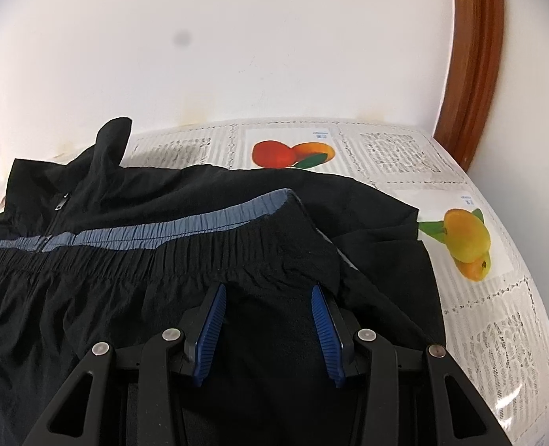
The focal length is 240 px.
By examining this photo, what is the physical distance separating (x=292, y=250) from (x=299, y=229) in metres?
0.013

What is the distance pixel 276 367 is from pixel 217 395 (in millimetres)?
30

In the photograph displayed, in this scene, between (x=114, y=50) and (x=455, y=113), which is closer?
(x=114, y=50)

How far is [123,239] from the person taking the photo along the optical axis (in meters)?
0.139

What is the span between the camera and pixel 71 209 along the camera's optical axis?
160 mm

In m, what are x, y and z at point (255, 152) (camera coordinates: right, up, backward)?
(-0.018, 0.068, -0.230)

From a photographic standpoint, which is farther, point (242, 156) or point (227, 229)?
point (242, 156)

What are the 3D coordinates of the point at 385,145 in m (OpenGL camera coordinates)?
(0.123, 0.086, -0.241)

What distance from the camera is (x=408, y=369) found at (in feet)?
0.192

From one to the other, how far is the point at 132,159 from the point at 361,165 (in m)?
0.247

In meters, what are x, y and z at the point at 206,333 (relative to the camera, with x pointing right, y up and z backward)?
(-0.024, -0.039, -0.077)

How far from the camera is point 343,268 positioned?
119 mm

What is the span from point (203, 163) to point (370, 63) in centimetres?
24.3

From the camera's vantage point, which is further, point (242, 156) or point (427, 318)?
point (242, 156)

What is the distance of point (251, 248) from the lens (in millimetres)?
129

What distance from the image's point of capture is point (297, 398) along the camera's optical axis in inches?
3.40

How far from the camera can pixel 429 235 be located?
151 mm

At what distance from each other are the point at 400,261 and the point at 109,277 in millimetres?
172

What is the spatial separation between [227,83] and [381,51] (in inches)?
8.00

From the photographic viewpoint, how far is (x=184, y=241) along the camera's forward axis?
0.133m

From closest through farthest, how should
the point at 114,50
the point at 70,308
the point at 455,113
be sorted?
the point at 70,308
the point at 114,50
the point at 455,113

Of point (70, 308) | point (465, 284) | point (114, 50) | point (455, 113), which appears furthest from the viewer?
point (455, 113)

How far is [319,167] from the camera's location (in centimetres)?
21.1
